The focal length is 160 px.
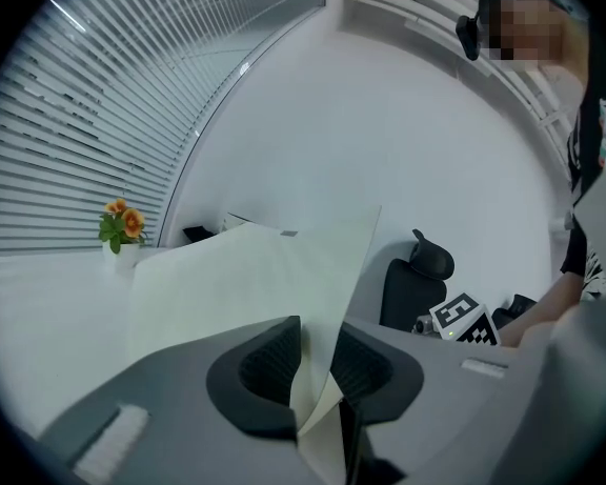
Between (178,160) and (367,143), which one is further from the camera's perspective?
(367,143)

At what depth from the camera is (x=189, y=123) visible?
391mm

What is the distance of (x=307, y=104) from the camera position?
650 millimetres

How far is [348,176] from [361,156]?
12.2 cm

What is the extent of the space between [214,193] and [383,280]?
0.848 meters

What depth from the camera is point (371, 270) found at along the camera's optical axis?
0.680m

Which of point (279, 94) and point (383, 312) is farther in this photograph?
point (279, 94)

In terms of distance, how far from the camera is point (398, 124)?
62.5 centimetres

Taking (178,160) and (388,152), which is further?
(388,152)

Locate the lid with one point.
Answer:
(241, 285)

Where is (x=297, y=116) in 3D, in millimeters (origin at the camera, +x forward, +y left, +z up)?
(658, 37, 624)

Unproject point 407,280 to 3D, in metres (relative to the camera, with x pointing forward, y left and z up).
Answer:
(0.490, -0.370, -0.138)

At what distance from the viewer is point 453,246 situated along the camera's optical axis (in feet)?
2.050

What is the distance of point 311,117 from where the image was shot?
2.146 feet

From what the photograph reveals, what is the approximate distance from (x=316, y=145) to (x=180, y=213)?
630mm

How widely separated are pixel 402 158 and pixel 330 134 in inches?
14.60

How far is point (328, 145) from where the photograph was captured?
659 millimetres

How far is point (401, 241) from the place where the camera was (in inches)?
25.90
